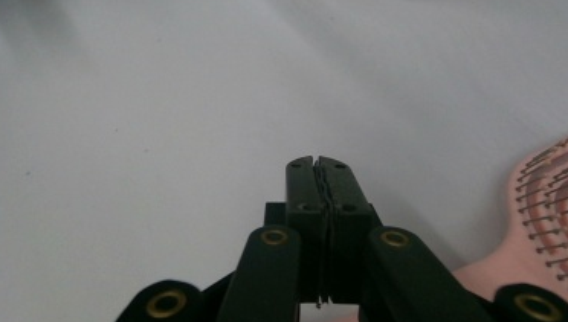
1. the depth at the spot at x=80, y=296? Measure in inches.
5.9in
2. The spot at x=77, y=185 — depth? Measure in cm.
17.2cm
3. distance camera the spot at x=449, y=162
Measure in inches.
5.9in
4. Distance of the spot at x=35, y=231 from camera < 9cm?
no
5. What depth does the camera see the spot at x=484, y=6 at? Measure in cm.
17.6cm
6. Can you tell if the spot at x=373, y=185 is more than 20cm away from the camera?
no
